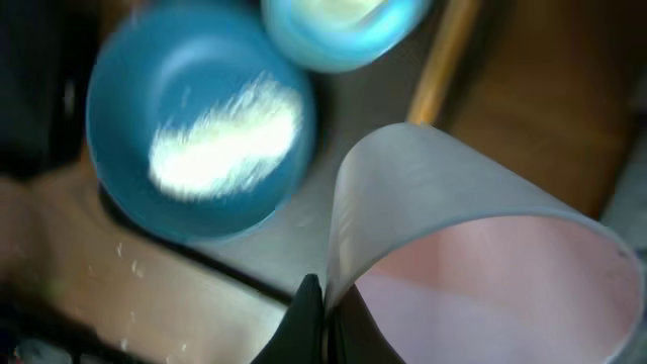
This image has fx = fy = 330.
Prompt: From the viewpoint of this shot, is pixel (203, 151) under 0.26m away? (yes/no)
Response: no

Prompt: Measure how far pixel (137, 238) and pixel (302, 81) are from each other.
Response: 0.249m

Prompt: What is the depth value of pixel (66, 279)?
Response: 0.383m

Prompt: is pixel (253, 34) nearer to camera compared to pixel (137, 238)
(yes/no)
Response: yes

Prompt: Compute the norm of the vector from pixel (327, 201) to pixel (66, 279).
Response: 0.328m

